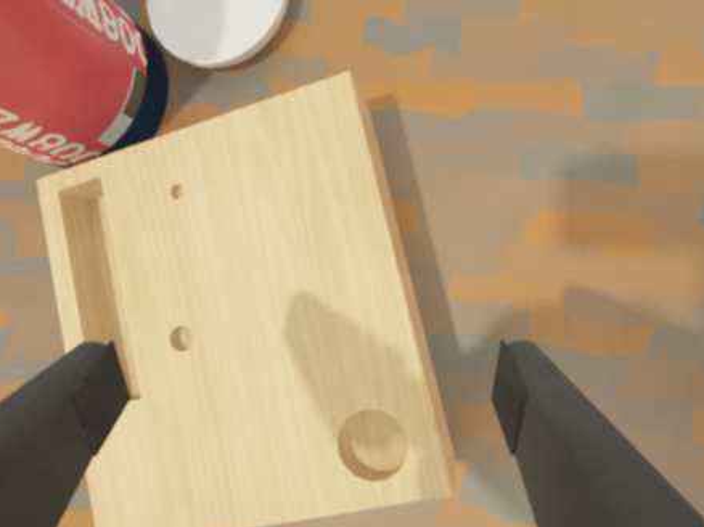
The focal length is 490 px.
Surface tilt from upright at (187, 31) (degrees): 90
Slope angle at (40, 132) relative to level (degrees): 90
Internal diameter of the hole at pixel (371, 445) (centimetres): 2.1
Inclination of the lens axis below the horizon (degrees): 76
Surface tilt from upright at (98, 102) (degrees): 0
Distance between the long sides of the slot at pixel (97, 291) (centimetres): 1.8
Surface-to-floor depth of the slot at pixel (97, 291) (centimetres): 1.5
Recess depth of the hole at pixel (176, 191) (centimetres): 0.3
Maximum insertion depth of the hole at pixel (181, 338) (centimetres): 0.5
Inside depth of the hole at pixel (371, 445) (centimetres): 0.7
